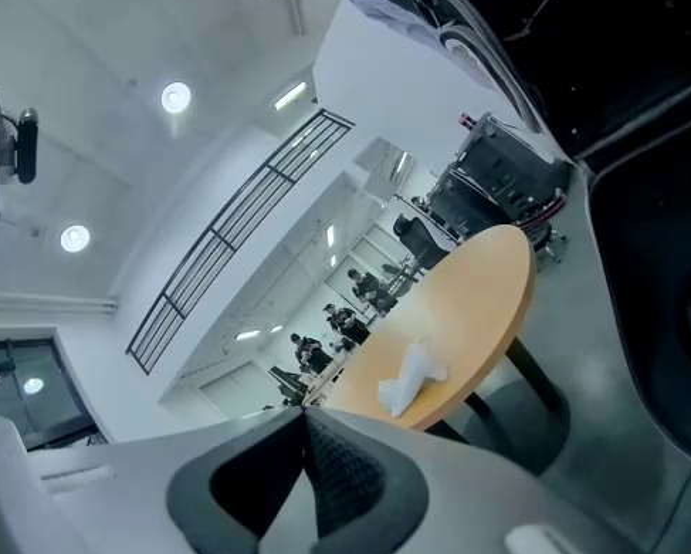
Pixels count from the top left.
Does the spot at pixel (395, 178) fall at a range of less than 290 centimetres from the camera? Nope.
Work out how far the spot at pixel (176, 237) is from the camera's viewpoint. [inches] The distance from the camera to the spot at pixel (176, 237) is 111.2 inches.
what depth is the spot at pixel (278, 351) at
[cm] Measured from the camera, the spot at pixel (278, 351) is 564.1 centimetres away.
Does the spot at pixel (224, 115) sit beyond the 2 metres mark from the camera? Yep.
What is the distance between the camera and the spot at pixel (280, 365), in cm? The distance between the lens and the spot at pixel (280, 365) is 561.5 centimetres.
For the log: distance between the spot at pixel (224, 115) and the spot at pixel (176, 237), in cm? The spot at pixel (176, 237) lies at a distance from the spot at pixel (224, 115) of about 224.2 centimetres.
